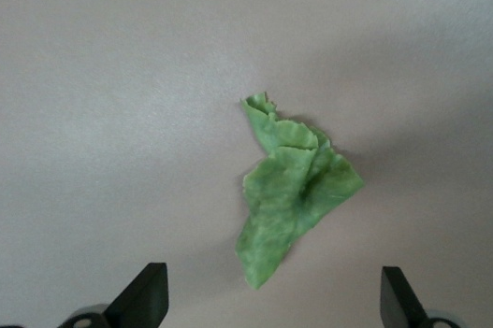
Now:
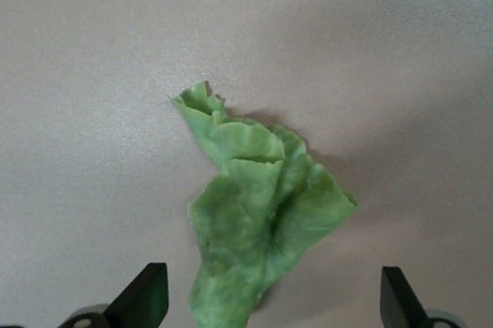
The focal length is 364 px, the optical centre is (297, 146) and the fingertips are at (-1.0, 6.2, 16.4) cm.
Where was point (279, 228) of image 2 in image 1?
[308, 196]
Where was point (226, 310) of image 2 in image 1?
[267, 251]
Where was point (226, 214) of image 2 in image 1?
[275, 183]
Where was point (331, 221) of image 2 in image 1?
[347, 192]
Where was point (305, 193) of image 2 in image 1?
[329, 173]
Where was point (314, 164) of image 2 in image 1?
[336, 154]
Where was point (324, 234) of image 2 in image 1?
[341, 201]
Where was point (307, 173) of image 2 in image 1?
[330, 160]
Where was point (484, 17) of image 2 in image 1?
[455, 66]
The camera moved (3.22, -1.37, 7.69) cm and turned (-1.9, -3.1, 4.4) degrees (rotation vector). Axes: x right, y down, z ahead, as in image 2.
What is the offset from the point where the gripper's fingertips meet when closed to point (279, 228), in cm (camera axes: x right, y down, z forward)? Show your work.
Same point in image 1: (308, 196)
Lens distortion: small
With the camera's turn undone = (308, 196) rotated by (1.9, 3.1, -4.4) degrees = (331, 182)
Parallax in x = 331 - 279 = 52 px
Pixels from centre = 331 - 297 = 34 px
Depth = (focal length · move right - pixels from centre · move ahead) / parallax = (364 · 3.22 - 34 · 7.69) / 52 = (1172.08 - 261.46) / 52 = 910.62 / 52 = 17.5 cm
Right of the camera = (x - centre x) · depth / focal length = (279 - 297) · 17.5 / 364 = -0.9 cm
Down from the camera = (y - centre y) · depth / focal length = (228 - 146) · 17.5 / 364 = 3.9 cm
Offset = (right, down, depth) - fingertips = (-0.9, 3.9, 17.5) - (-1.0, 6.2, 16.4) = (0.1, -2.3, 1.1) cm
Would closing now pinch that exact spot? no
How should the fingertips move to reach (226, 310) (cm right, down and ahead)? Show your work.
Same point in image 1: (267, 251)
Lens distortion: small
With the camera's turn undone = (267, 251) rotated by (1.9, 3.1, -4.4) degrees = (295, 239)
Parallax in y = 239 - 310 = -71 px
Pixels from centre = 239 - 146 = 93 px
Depth = (focal length · move down - pixels from centre · move ahead) / parallax = (364 · (-1.37) - 93 · 7.69) / (-71) = (-498.68 - 715.17) / (-71) = -1213.85 / (-71) = 17.1 cm
Right of the camera = (x - centre x) · depth / focal length = (226 - 297) · 17.1 / 364 = -3.3 cm
Down from the camera = (y - centre y) · depth / focal length = (310 - 146) · 17.1 / 364 = 7.7 cm
Offset = (right, down, depth) - fingertips = (-3.3, 7.7, 17.1) - (-1.0, 6.2, 16.4) = (-2.3, 1.5, 0.7) cm
Would closing now pinch that exact spot? maybe
